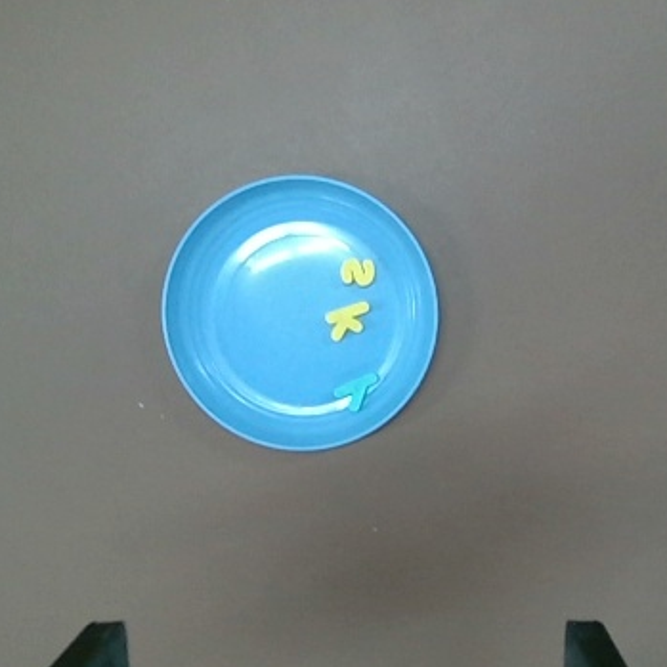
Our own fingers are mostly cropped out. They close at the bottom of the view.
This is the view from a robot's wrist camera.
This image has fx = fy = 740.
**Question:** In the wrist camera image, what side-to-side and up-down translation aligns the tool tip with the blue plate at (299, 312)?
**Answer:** Left by 6.2 cm and up by 6.2 cm.

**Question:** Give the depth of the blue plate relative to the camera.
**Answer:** Approx. 54.7 cm.

